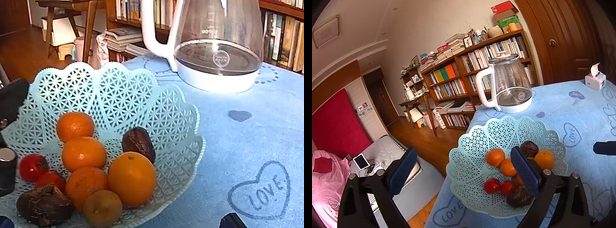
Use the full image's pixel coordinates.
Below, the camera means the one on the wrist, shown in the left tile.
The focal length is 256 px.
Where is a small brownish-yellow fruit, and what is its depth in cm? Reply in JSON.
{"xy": [103, 208], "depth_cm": 17.1}
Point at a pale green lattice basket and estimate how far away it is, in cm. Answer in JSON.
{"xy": [173, 106], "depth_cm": 25.3}
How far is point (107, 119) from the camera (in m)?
0.294
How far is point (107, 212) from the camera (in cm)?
17.1
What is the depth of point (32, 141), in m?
0.270
